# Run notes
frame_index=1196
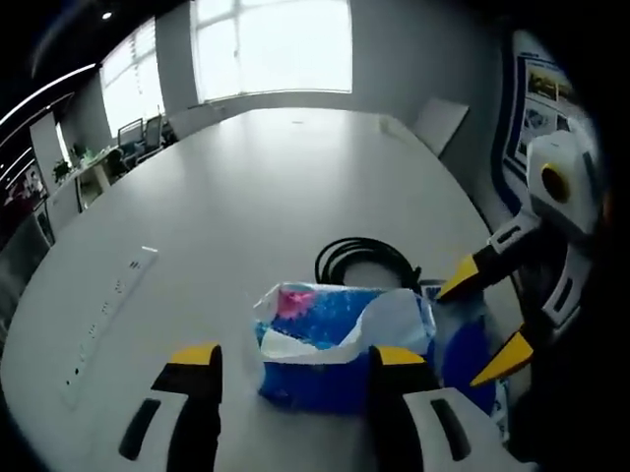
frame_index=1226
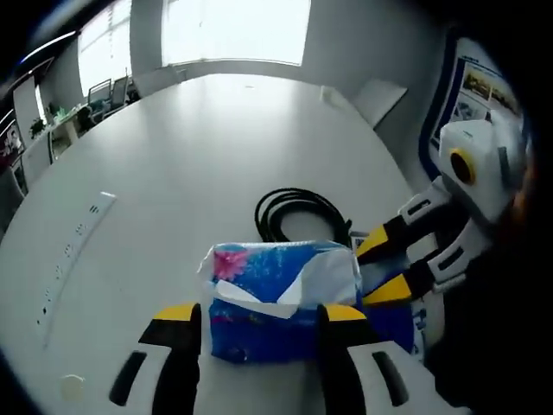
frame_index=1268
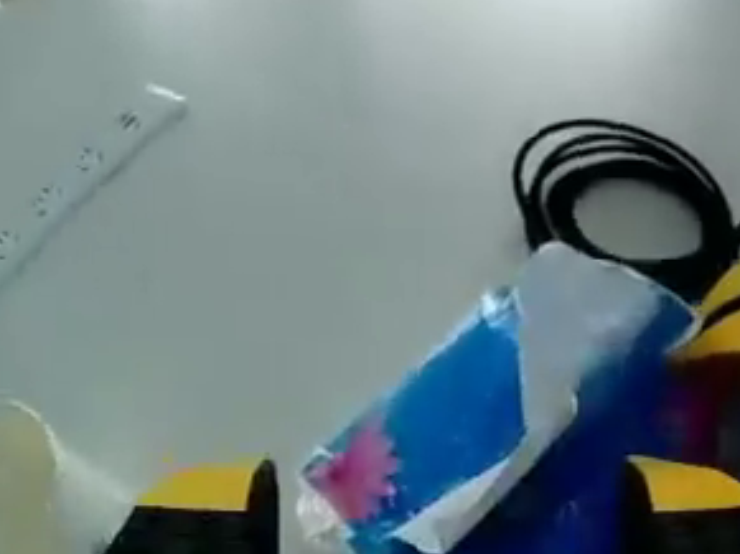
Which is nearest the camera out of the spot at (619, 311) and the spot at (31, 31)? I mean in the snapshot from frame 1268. the spot at (619, 311)
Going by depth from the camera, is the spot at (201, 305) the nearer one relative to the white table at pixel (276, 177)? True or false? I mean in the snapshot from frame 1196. true
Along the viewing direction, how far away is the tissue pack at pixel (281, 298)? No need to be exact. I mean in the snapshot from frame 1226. about 11 cm
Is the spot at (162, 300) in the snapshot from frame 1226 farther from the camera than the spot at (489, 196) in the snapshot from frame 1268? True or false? false
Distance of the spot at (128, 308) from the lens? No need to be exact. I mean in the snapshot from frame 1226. about 14 cm
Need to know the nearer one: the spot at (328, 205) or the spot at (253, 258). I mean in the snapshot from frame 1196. the spot at (253, 258)
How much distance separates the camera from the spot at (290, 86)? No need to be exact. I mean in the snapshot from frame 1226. about 90 cm
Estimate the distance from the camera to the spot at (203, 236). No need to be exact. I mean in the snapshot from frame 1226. about 21 cm
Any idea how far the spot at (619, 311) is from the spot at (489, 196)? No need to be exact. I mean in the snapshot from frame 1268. about 13 cm
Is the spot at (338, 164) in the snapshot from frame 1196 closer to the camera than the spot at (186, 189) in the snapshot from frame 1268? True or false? false
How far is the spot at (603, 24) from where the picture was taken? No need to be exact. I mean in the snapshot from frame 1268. about 37 cm
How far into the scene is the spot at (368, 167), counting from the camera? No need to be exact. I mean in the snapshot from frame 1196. about 46 cm
